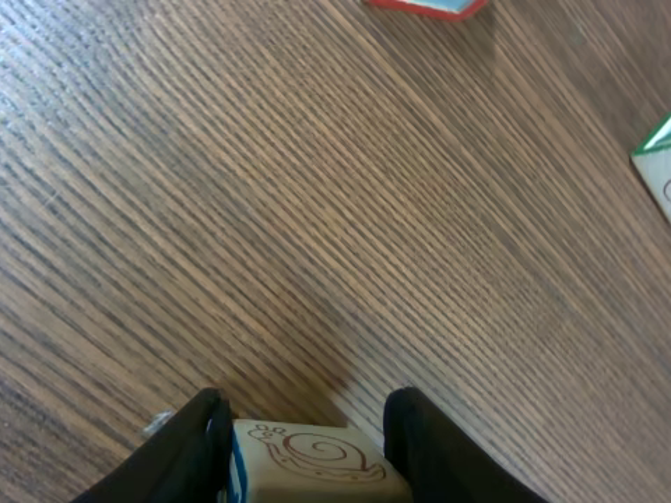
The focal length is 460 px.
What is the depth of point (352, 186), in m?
0.113
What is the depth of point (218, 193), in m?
0.102
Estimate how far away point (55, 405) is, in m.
0.090
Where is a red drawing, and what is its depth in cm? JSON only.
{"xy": [318, 456], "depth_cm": 8.7}
